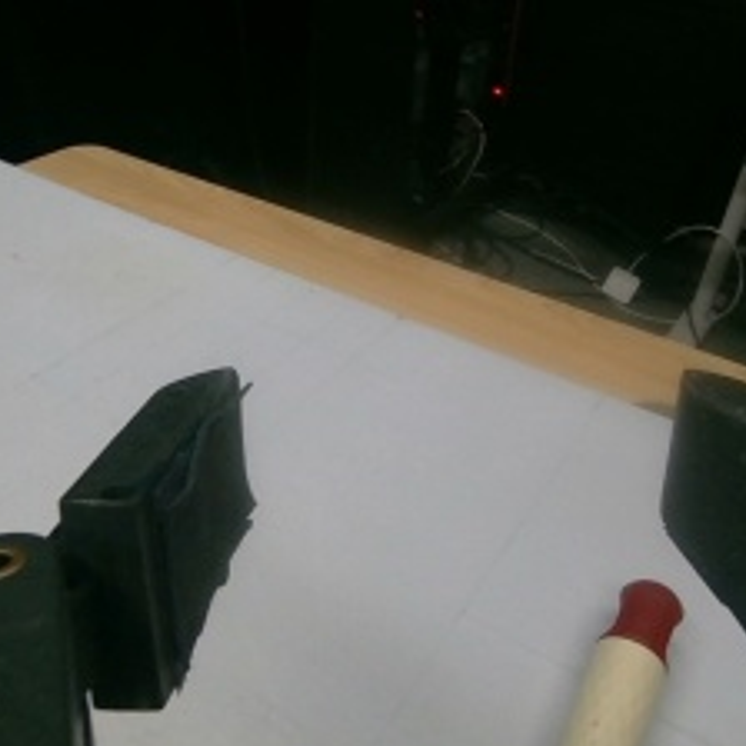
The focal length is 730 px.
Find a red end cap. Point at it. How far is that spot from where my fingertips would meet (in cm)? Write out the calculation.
Where the fingertips would meet: pixel (455, 441), depth ≈ 11.2 cm
Red end cap: pixel (651, 611), depth ≈ 23.7 cm
Ahead = object depth − fingertip depth = 23.7 − 11.2 = 12.5 cm
Right of the fingertips ≈ 7.4 cm
Down from the fingertips ≈ 6.3 cm
Distance = √(ahead² + right² + down²) = √(12.5² + 7.4² + 6.3²) = 15.8 cm
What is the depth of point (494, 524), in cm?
29.4
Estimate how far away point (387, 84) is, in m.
1.388
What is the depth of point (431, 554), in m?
0.281
